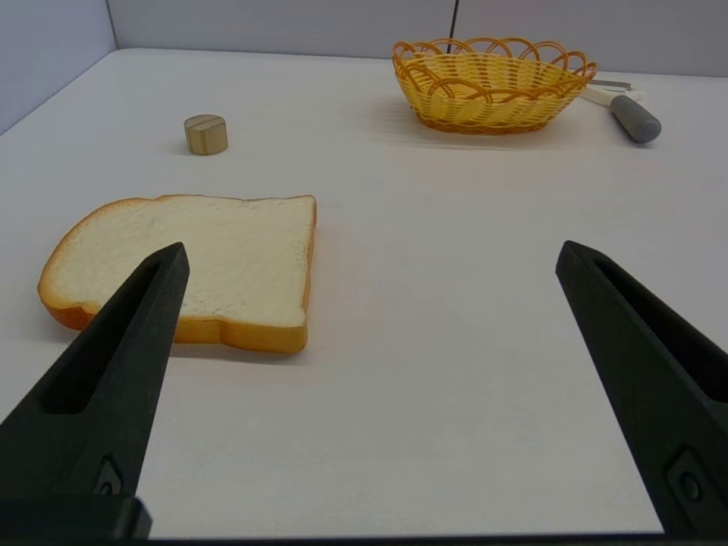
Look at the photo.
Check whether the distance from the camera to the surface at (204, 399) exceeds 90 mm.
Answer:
Yes
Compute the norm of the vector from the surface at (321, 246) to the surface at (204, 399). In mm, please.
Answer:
122
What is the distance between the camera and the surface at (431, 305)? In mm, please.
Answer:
266
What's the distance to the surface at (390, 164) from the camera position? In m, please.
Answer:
0.389
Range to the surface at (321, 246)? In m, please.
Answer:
0.300
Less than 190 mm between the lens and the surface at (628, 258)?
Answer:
No
